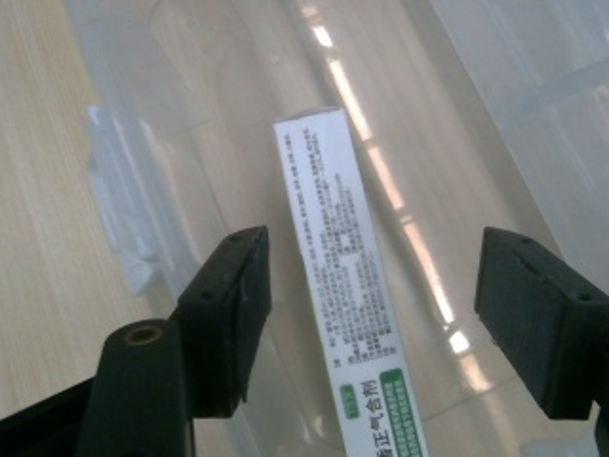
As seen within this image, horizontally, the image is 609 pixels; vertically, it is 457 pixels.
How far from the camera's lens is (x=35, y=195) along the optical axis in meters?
0.262

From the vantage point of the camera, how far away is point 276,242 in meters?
0.246

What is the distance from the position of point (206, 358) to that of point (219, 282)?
1.3cm

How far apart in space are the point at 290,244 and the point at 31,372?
0.538 ft

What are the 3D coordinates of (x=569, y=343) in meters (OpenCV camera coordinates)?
(0.047, 0.020, 0.069)

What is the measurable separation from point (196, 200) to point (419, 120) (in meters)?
0.144

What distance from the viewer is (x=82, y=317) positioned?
0.818 feet

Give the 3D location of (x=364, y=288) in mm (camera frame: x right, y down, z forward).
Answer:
(21, 21, 144)

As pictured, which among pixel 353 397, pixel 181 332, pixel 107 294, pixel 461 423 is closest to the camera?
pixel 181 332

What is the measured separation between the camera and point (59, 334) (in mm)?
249

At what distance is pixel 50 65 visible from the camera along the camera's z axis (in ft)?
0.896

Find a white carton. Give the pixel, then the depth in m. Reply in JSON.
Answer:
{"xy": [343, 277], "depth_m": 0.145}

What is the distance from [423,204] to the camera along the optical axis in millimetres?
243

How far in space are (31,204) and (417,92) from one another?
9.65 inches

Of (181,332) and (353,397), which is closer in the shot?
(181,332)

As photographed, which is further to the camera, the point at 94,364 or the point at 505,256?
the point at 94,364

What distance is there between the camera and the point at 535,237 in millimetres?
236

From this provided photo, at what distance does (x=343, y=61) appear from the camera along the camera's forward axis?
0.259 meters
